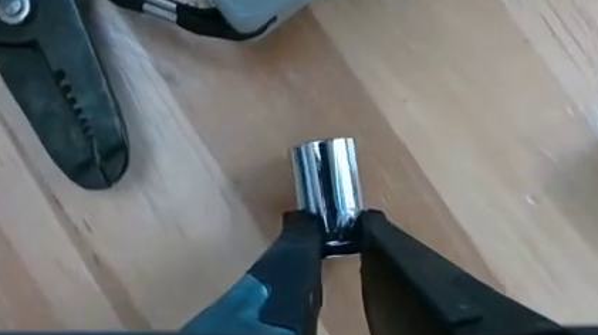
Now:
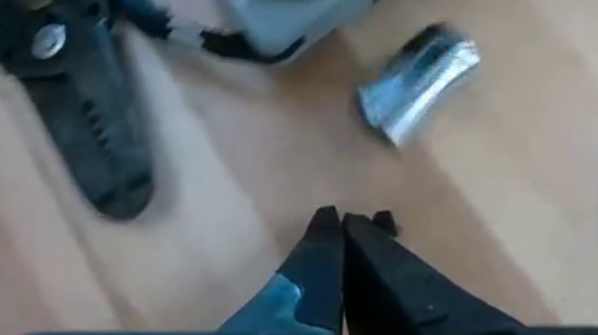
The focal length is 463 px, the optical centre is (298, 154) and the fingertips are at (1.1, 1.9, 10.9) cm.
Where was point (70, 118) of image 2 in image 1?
[40, 87]
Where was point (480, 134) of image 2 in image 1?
[434, 106]
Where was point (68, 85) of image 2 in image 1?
[37, 53]
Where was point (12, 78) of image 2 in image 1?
out of view
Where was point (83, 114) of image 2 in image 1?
[55, 83]
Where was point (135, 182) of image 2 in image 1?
[112, 151]
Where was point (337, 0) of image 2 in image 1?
out of view
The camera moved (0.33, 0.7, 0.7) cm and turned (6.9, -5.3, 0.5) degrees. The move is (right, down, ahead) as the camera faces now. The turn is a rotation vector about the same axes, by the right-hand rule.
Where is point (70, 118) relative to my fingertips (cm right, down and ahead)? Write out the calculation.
In image 1: (40, 87)
Lens distortion: small
Corrected for the turn = (40, 87) rotated by (-6.9, 5.3, -0.5) degrees = (95, 147)
Disparity in y = 147 - 118 = 29 px
Pixels from centre = 147 - 154 = -7 px
Depth = (focal length * move down - pixels from centre * move ahead) / disparity = (463 * 0.7 - (-7) * 0.7) / 29 = (324.1 - (-4.9)) / 29 = 329 / 29 = 11.3 cm
Right of the camera = (x - centre x) * depth / focal length = (70 - 298) * 11.3 / 463 = -5.6 cm
Down from the camera = (y - centre y) * depth / focal length = (118 - 154) * 11.3 / 463 = -0.9 cm
From the fingertips = (right, down, depth) - fingertips = (-5.6, -0.9, 11.3) - (1.1, 1.9, 10.9) = (-6.7, -2.8, 0.4) cm
Between the fingers? no
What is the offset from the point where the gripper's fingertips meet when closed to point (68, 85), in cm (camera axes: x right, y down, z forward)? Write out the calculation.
In image 1: (37, 53)
Lens distortion: small
Corrected for the turn = (37, 53) rotated by (-6.9, 5.3, -0.5) degrees = (94, 115)
Disparity in y = 115 - 85 = 30 px
Pixels from centre = 115 - 154 = -39 px
Depth = (focal length * move down - pixels from centre * move ahead) / disparity = (463 * 0.7 - (-39) * 0.7) / 30 = (324.1 - (-27.3)) / 30 = 351.4 / 30 = 11.7 cm
Right of the camera = (x - centre x) * depth / focal length = (68 - 298) * 11.7 / 463 = -5.8 cm
Down from the camera = (y - centre y) * depth / focal length = (85 - 154) * 11.7 / 463 = -1.7 cm
From the fingertips = (right, down, depth) - fingertips = (-5.8, -1.7, 11.7) - (1.1, 1.9, 10.9) = (-6.9, -3.6, 0.8) cm
Between the fingers? no
